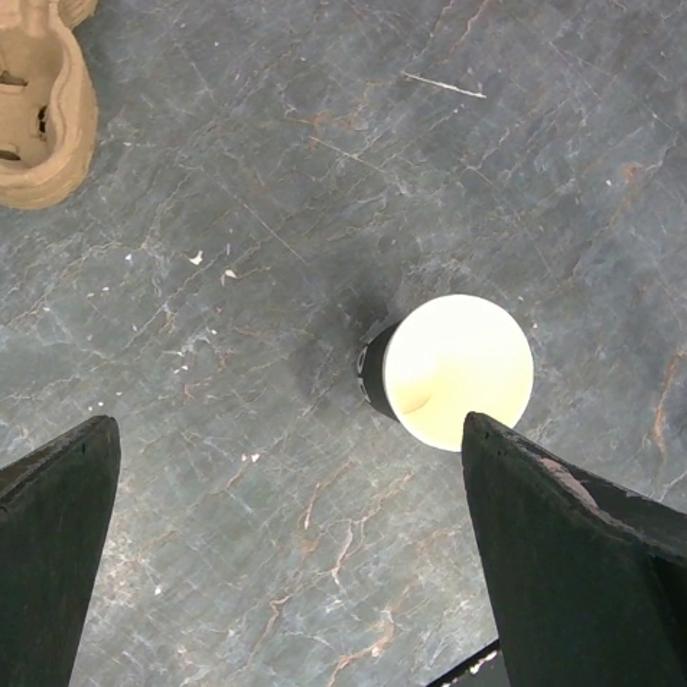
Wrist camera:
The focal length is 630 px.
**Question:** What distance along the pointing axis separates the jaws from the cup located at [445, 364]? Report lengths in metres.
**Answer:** About 0.139m.

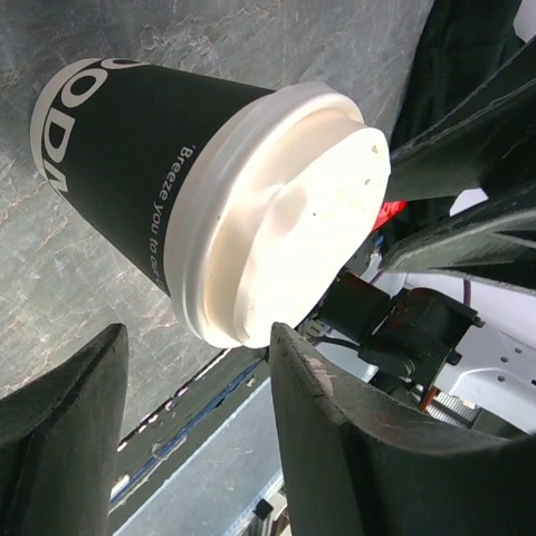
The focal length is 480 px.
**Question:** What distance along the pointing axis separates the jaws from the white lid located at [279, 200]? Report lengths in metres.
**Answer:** About 0.009m.

